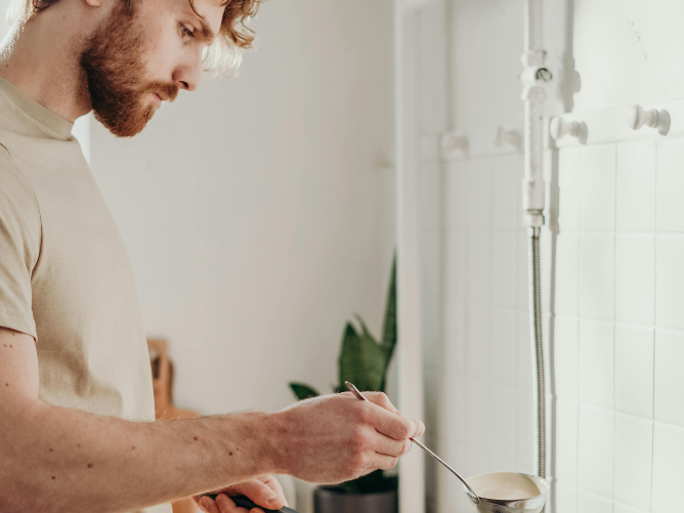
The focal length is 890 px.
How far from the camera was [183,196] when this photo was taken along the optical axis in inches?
86.2

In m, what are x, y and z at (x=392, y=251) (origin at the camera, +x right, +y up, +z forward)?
(0.13, 0.01, 2.33)

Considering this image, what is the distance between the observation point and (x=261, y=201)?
7.41 feet

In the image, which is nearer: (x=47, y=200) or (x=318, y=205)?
(x=47, y=200)

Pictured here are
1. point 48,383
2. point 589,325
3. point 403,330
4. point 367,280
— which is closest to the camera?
point 48,383

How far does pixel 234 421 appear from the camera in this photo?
833mm

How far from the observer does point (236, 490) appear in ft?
4.04

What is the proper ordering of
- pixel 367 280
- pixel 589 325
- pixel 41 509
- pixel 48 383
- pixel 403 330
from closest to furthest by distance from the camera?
pixel 41 509, pixel 48 383, pixel 589 325, pixel 403 330, pixel 367 280

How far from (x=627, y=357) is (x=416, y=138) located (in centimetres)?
75

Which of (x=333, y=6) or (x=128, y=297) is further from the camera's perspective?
(x=333, y=6)

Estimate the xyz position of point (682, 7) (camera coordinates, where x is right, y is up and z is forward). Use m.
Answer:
(0.52, 0.38, 1.36)

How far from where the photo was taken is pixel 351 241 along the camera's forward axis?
7.70 feet

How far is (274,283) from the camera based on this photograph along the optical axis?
2273 millimetres

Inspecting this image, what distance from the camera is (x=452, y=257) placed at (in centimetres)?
199

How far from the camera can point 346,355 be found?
6.97ft

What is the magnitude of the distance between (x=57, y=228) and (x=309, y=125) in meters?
1.43

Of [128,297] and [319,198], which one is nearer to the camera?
[128,297]

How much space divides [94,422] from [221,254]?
1.47m

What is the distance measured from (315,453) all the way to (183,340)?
4.57 feet

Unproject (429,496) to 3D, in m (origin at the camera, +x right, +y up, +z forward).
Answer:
(0.21, -0.57, 2.10)

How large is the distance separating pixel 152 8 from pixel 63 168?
0.69 feet

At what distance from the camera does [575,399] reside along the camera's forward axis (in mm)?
1588

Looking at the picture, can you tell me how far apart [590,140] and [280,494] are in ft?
2.63
